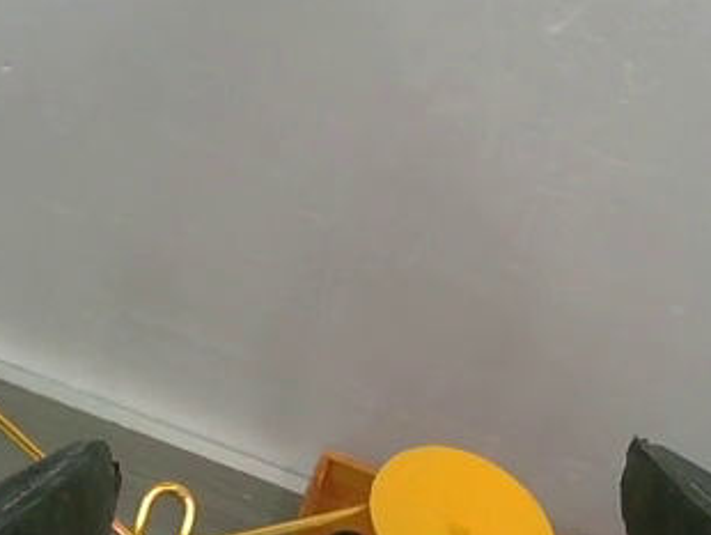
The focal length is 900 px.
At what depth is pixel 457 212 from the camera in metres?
0.53

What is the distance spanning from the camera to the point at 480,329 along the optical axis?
572mm

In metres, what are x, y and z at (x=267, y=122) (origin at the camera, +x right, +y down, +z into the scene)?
(-0.050, -0.081, 0.524)

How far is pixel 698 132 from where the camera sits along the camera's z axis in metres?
0.47

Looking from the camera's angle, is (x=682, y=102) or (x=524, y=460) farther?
(x=524, y=460)

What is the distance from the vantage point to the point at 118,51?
51.9cm

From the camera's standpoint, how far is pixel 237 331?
61.9 cm

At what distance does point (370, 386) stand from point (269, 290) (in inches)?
3.86

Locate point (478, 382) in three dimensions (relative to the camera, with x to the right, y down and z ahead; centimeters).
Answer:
(8.2, 7.7, 59.6)

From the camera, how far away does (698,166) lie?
1.571 ft

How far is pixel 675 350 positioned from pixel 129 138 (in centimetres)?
35.5

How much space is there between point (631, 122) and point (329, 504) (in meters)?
0.34

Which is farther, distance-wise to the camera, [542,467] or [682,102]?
[542,467]

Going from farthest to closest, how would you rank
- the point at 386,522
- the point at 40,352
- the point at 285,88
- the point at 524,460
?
the point at 40,352 → the point at 524,460 → the point at 285,88 → the point at 386,522

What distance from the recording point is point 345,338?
0.60 m

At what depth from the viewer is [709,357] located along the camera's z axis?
1.784 ft

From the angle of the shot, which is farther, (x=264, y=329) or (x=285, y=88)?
(x=264, y=329)

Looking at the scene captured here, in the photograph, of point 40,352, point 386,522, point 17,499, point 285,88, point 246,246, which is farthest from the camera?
point 40,352

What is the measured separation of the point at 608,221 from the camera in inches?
20.06

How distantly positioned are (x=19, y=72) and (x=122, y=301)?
16.6cm

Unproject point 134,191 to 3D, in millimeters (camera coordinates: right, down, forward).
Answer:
(-138, -46, 572)

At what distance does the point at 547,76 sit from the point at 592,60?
0.02m

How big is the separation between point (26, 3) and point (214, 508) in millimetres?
345
